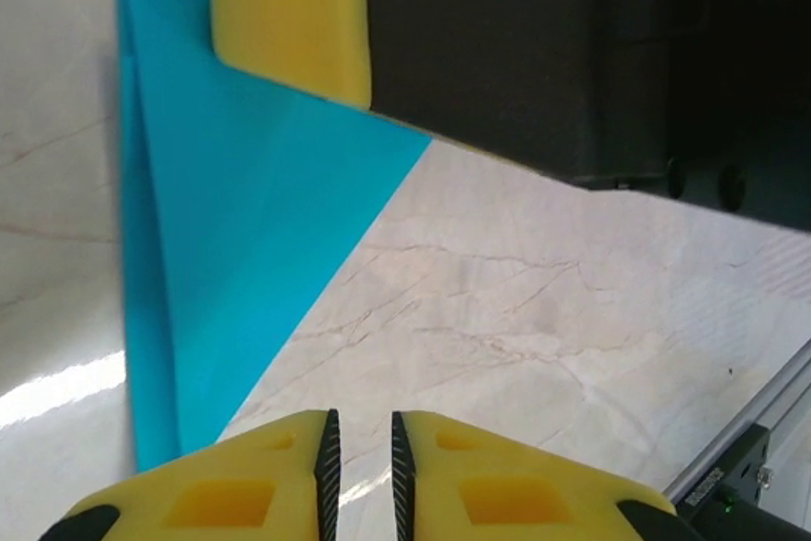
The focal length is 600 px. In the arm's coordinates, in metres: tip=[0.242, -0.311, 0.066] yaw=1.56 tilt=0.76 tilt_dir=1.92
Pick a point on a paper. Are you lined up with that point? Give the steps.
Paper: pixel (234, 183)
Going straight down, the gripper lands at: (216, 345)
Offset right in the picture ≈ 0.006 m
Offset up in the picture ≈ 0.035 m
Picture right, in the arm's axes = (cos(yaw), sin(yaw)) = (cos(1.56), sin(1.56)) = (0.011, 1.000)
Picture up, in the arm's axes = (-sin(yaw), cos(yaw)) = (-1.000, 0.011)
Move = offset right × picture right + offset up × picture up = 0.006 × (0.011, 1.000) + 0.035 × (-1.000, 0.011) = (-0.035, 0.006) m
Target = tip + move = (0.242, -0.311) + (-0.035, 0.006) = (0.207, -0.305) m
Length of the move = √((-0.035)² + 0.006²) = 0.036 m
Lined up (within 0.02 m)? 0.036 ≥ 0.02, so no
